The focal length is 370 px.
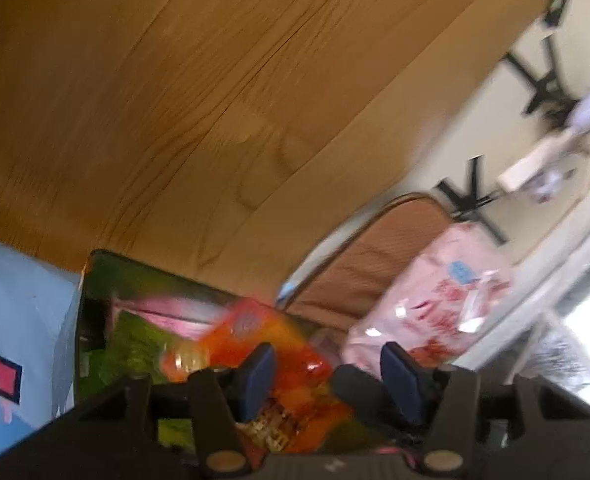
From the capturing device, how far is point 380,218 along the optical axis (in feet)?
1.281

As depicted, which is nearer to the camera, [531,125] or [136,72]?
[136,72]

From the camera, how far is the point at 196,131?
26.9 centimetres

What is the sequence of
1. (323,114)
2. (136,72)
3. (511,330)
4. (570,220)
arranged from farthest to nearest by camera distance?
(511,330)
(570,220)
(323,114)
(136,72)

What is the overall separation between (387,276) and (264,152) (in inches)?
8.56

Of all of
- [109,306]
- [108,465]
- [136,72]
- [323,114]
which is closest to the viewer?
[108,465]

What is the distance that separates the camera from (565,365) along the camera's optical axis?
49.8 cm

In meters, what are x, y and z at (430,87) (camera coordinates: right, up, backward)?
(0.116, 0.137, -0.290)

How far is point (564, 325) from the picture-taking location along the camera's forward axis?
0.525 metres

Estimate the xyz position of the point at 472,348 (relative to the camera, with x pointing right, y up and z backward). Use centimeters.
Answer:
(34.0, -20.7, -62.9)

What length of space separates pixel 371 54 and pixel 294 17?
6.9cm

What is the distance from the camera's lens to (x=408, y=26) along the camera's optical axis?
249mm

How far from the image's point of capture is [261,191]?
32.6 centimetres

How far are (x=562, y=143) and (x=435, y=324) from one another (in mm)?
245

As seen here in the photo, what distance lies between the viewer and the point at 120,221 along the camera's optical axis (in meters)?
0.297

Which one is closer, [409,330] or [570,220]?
[409,330]

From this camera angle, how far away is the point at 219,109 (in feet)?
0.860

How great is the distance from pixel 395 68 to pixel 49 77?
0.876 ft

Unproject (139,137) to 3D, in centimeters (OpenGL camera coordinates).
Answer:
(-11.9, 7.9, -25.7)

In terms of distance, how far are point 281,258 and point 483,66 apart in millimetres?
288

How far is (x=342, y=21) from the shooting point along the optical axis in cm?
23.6

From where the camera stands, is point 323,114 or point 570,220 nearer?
point 323,114

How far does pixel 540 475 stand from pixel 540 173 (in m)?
0.409
